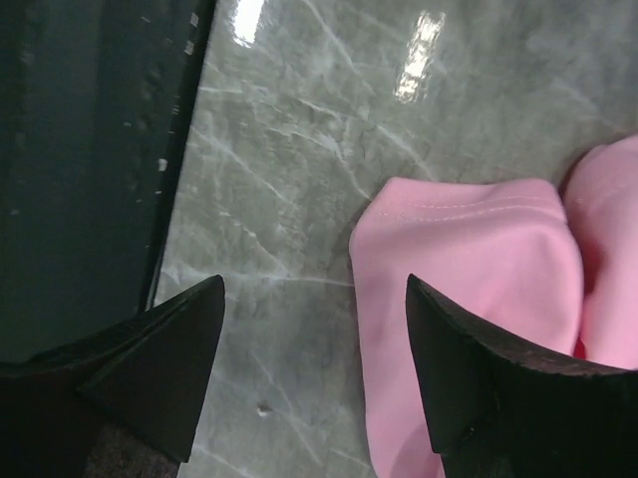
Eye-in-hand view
**Tell me the distance from the viewpoint to the spot at pixel <94, 193>. No need to be exact.**
roughly 0.18 m

**Please report the distance between the lens and the dark rail seen at <80, 149>. No need to be exact.**
roughly 0.18 m

**So which is further, the spot at pixel <290, 403> or the spot at pixel <34, 54>?**
the spot at pixel <290, 403>

**Give the depth of the spot at pixel <385, 242> relative to the camera. No need to be exact.**
roughly 0.18 m

